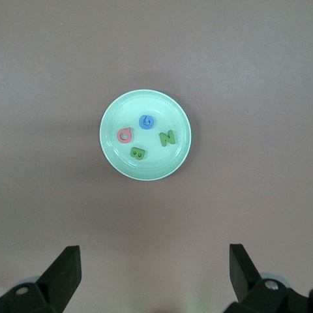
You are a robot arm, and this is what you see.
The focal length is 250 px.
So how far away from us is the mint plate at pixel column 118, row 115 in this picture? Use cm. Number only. 55.7
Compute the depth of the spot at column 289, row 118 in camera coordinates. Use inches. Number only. 20.6
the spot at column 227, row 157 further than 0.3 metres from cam Yes.
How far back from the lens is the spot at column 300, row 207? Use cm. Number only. 56.4
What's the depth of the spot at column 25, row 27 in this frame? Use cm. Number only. 55.1
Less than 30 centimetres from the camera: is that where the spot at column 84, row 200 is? No.
